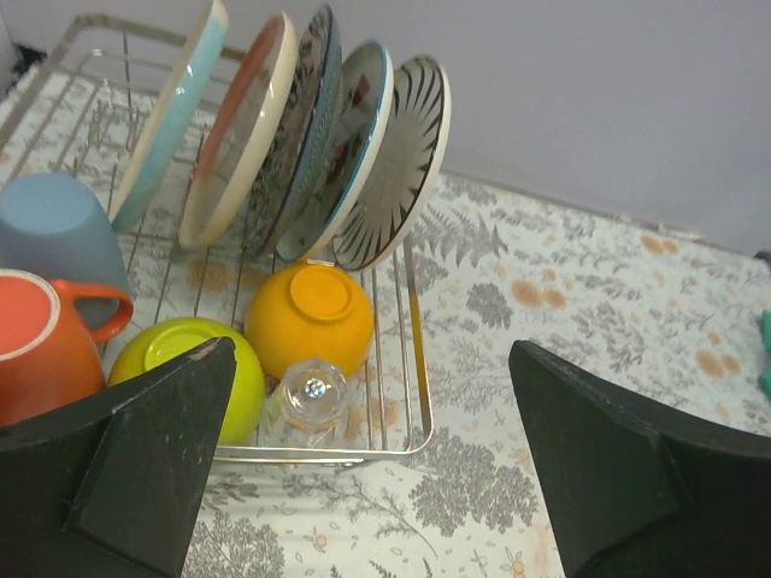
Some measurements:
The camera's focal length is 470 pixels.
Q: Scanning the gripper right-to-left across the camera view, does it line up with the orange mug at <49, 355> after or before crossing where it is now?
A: After
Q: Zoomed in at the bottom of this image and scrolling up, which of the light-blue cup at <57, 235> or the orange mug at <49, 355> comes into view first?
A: The orange mug
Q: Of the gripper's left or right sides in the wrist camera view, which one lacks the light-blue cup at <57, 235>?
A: Right
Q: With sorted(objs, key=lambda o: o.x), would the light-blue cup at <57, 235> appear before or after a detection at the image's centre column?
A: Before
